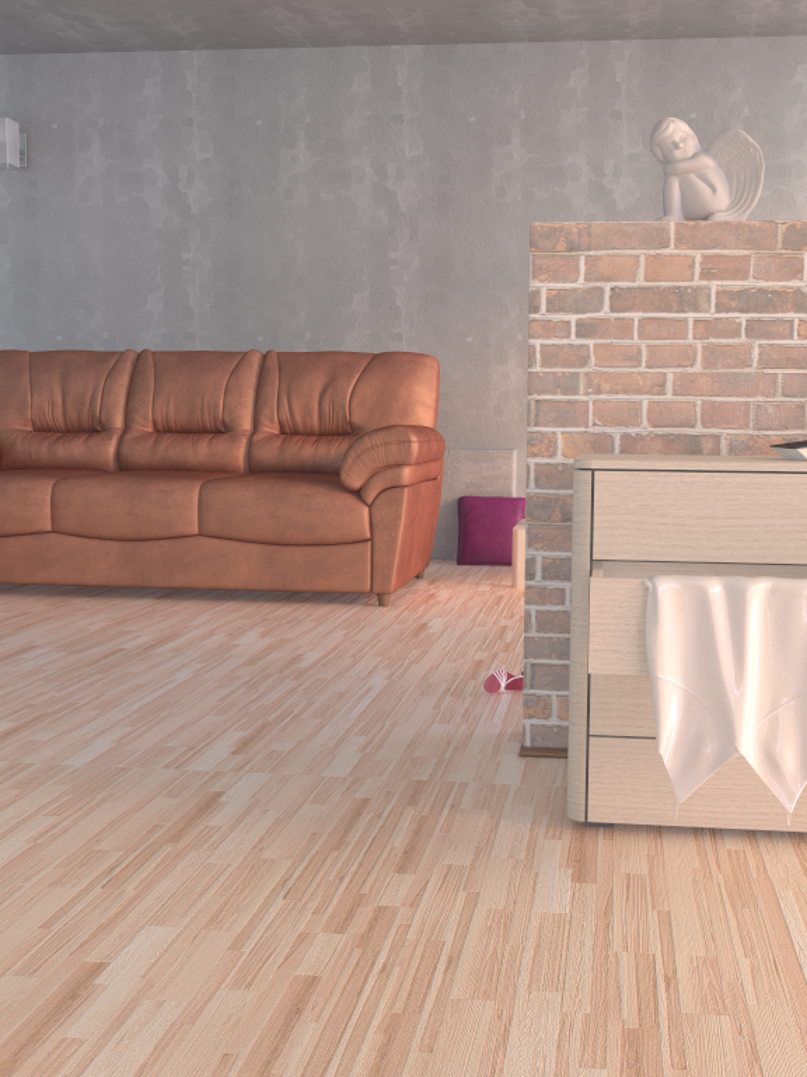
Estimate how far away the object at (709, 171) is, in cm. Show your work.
Edges: (652, 154), (762, 154)
True size ~ 21.7 cm
Apparent size = 762 - 652 = 110 px
Focal length ~ 1240 px
Distance from the camera = focal length * true size / apparent size = 1240 * 21.7 / 110 = 244.6 cm
